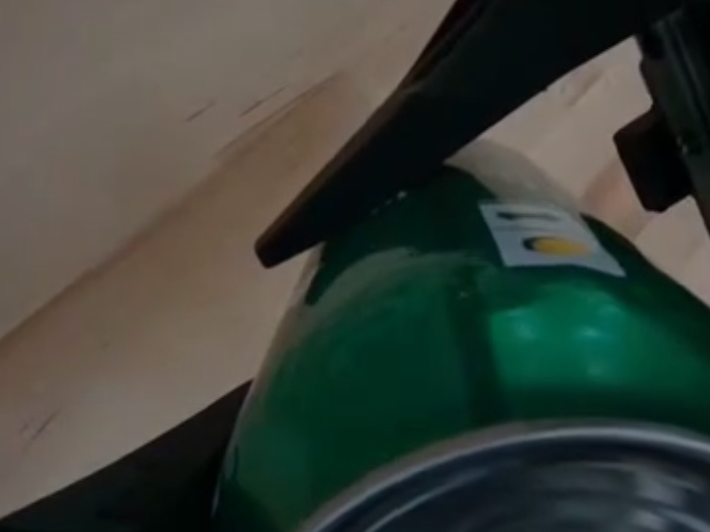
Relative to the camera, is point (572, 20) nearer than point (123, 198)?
Yes.
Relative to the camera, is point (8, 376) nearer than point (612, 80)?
Yes.
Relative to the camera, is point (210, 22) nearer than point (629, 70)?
Yes.
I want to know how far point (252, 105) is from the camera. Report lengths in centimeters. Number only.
27.8
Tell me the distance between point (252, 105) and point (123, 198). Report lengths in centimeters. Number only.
6.5
